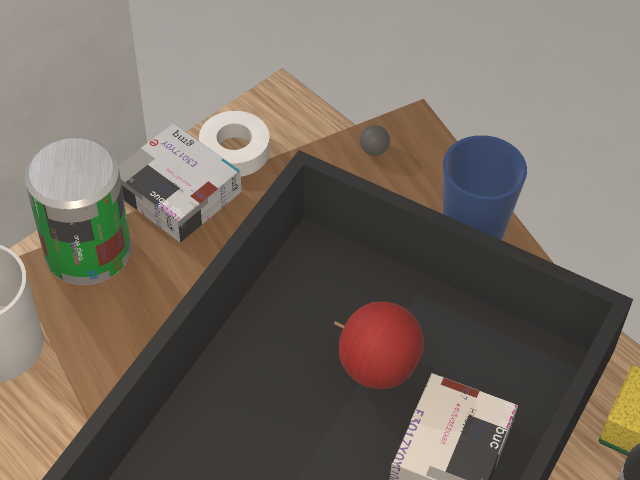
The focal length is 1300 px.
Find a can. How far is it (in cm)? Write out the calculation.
Position in the image: (79, 210)
Edges: (62, 139), (99, 281)
Span in the image = √((99 - 62)² + (281 - 139)²) = 147 px
Actual span ≈ 12.5 cm
Distance = focal length × actual span / span in the image = 1300 × 12.5 / 147 = 110.5 cm
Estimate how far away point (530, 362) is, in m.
1.054
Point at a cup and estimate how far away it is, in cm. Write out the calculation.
Position in the image: (483, 177)
Edges: (464, 222), (496, 137)
Span in the image = √((496 - 464)² + (222 - 137)²) = 91 px
Actual span ≈ 7.5 cm
Distance = focal length × actual span / span in the image = 1300 × 7.5 / 91 = 107.1 cm
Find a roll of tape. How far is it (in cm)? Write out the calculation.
Position in the image: (238, 129)
Edges: (213, 116), (266, 160)
Span in the image = √((266 - 213)² + (160 - 116)²) = 69 px
Actual span ≈ 6.6 cm
Distance = focal length × actual span / span in the image = 1300 × 6.6 / 69 = 124.3 cm
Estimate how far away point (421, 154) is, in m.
1.191
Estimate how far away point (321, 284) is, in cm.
109.7
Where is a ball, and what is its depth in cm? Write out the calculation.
Position in the image: (374, 140)
Edges: (359, 140), (389, 140)
Span in the image = 389 - 359 = 30 px
Actual span ≈ 2.7 cm
Distance = focal length × actual span / span in the image = 1300 × 2.7 / 30 = 117.0 cm
